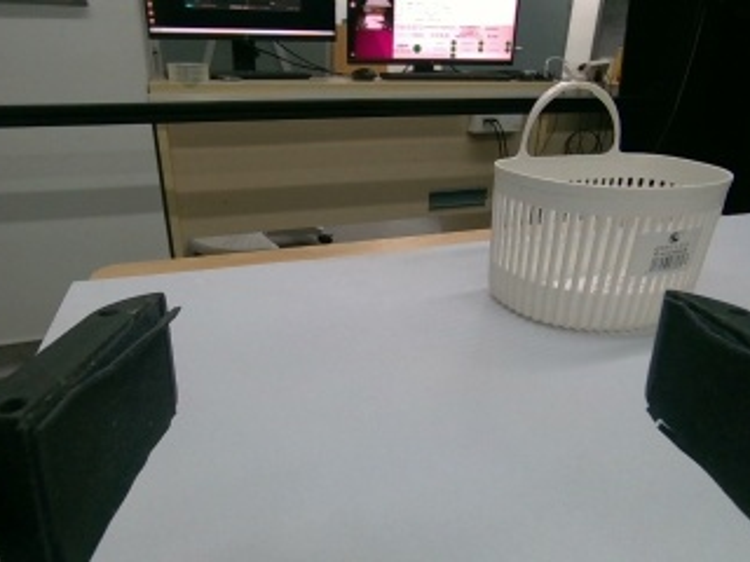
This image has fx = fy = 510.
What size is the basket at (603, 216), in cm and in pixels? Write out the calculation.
Real size ~ 15.5 cm
Edges: (497, 161), (690, 286)
Size in the image = sqrt((690 - 497)**2 + (286 - 161)**2) = 230 px
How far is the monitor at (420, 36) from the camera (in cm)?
181.6
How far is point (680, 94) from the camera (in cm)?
121.2
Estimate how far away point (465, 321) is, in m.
0.360
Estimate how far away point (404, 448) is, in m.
0.240
